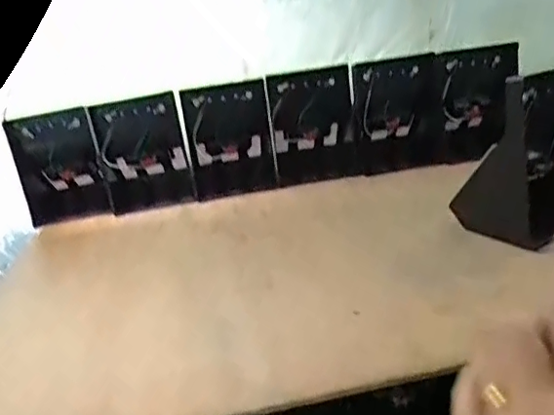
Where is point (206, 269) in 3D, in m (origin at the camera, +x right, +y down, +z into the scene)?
(-0.060, 0.053, 0.487)

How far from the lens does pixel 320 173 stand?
74.1cm

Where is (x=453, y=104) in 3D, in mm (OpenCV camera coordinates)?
(204, -119, 665)

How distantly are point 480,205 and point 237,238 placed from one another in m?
0.228

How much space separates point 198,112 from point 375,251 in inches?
10.56

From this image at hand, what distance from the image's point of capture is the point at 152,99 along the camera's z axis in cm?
63.7

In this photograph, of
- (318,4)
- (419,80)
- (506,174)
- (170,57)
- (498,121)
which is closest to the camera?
(498,121)

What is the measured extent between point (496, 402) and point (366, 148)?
490 mm

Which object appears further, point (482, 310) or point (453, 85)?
point (453, 85)

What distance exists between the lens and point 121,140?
2.166 feet

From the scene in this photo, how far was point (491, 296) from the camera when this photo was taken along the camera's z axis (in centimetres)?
40.5

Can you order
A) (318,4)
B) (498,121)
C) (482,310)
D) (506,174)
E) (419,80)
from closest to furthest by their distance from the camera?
1. (482,310)
2. (498,121)
3. (506,174)
4. (419,80)
5. (318,4)

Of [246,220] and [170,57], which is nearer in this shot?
[246,220]

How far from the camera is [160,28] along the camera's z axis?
34.41 inches

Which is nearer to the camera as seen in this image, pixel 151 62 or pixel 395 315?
pixel 395 315

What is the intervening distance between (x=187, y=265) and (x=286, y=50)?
439 millimetres

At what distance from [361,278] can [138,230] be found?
25.3 cm

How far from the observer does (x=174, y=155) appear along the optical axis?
2.327 ft

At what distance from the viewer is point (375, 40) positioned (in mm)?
775

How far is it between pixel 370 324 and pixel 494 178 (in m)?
0.200

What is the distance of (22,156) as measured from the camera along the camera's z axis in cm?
66.7

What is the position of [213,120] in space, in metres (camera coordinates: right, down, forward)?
(-0.074, -0.101, 0.666)

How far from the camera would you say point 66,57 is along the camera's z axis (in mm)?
936
